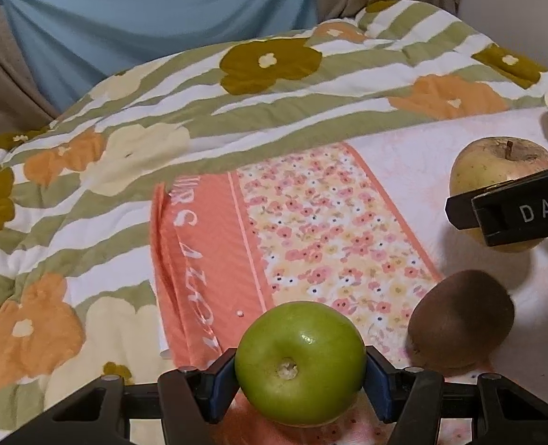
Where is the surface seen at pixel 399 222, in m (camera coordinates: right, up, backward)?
(0.091, 0.002, -0.248)

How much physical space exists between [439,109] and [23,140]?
1281 millimetres

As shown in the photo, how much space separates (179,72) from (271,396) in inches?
39.45

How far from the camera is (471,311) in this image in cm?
15.5

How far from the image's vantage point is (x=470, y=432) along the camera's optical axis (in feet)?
0.45

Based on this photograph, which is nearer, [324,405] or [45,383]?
[324,405]

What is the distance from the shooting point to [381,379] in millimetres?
106

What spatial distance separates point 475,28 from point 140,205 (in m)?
1.45

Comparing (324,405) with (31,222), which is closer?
(324,405)

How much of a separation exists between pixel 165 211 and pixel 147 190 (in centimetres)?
40.2

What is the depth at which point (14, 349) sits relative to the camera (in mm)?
438

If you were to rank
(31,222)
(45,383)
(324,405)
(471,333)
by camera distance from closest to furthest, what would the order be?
(324,405), (471,333), (45,383), (31,222)

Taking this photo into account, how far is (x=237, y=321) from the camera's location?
0.21 m

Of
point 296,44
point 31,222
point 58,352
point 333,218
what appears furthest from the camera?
point 296,44

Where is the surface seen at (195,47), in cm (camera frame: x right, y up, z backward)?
(-32.2, 71.9, -128.5)

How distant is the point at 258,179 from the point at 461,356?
216 mm

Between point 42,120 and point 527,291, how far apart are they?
58.82 inches

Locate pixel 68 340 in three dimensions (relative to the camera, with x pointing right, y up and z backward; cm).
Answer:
(-32.3, -16.8, -45.9)

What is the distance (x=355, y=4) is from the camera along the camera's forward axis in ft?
3.61

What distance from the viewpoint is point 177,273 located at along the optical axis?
0.23 metres

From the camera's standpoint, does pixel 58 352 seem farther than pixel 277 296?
Yes

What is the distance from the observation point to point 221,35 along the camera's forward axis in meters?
1.28

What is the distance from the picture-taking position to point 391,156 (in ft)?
0.98
